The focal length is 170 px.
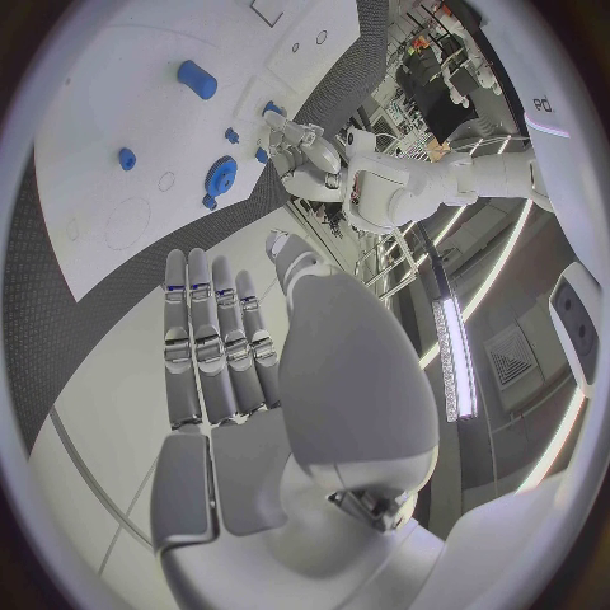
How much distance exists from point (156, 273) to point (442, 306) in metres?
0.916

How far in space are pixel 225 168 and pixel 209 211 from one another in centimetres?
10.9

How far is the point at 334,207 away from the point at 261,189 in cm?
155.2

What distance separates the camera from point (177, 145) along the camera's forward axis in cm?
13.8

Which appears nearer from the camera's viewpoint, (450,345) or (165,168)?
(165,168)

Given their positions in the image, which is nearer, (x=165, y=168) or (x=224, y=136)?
(x=165, y=168)

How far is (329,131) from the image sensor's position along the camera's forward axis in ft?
1.590

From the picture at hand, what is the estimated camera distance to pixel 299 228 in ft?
4.453

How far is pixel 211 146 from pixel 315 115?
0.306 meters

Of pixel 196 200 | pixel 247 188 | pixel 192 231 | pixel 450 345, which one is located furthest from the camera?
pixel 450 345

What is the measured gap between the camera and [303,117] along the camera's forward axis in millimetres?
310

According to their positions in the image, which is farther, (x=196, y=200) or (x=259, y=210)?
(x=259, y=210)

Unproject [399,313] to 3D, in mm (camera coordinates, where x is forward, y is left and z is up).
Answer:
(2558, -1665, -102)

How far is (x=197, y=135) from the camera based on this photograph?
15.3cm

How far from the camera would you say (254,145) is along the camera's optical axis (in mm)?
268

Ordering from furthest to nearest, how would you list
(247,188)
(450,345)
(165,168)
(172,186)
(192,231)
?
(450,345) > (247,188) > (192,231) > (172,186) > (165,168)

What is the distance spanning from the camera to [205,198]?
26.2 cm

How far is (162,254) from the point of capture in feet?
0.880

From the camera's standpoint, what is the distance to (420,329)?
2.313 meters

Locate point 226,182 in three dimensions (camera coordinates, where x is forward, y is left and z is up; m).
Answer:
(0.262, 0.128, 0.176)

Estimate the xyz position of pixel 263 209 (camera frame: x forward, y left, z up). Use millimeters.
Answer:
(619, 136, 299)

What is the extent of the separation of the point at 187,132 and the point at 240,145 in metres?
0.121

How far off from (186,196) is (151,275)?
0.160 meters
